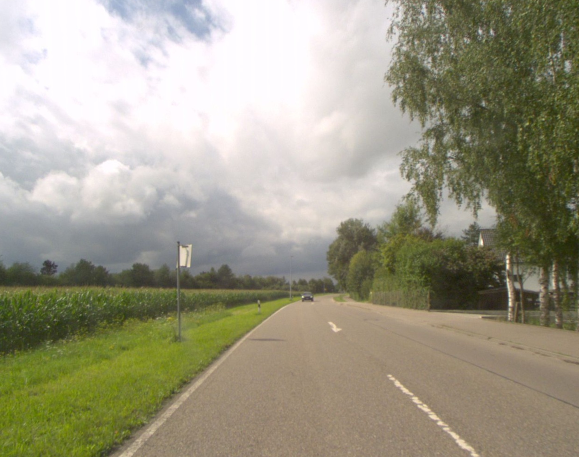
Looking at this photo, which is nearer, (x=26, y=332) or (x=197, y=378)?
(x=197, y=378)

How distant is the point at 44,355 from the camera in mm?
11207

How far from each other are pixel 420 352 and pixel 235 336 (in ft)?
20.6

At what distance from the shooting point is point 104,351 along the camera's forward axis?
456 inches

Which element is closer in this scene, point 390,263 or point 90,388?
point 90,388

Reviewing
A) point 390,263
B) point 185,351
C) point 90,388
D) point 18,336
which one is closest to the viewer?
point 90,388

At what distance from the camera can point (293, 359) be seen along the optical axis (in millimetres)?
9251

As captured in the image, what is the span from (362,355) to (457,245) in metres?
18.7

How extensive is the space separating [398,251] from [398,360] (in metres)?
25.1

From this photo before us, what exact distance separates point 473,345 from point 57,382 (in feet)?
32.5

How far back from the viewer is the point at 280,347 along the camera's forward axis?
11587 mm

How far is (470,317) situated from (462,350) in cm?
1037

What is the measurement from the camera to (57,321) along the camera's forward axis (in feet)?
48.5

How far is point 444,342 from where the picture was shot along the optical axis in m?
11.7

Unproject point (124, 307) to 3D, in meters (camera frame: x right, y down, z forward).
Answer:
(-8.26, 3.99, 20.82)

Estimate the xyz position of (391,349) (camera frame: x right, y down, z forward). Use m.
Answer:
(2.66, 3.13, 10.67)

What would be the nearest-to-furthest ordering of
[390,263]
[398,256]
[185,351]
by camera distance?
[185,351], [398,256], [390,263]

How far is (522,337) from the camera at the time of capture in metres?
11.9

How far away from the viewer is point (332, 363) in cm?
878

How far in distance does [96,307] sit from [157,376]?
11740 mm

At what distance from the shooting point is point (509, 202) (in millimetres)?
13815

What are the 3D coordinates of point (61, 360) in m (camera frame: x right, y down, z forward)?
(-5.53, 3.18, 9.85)
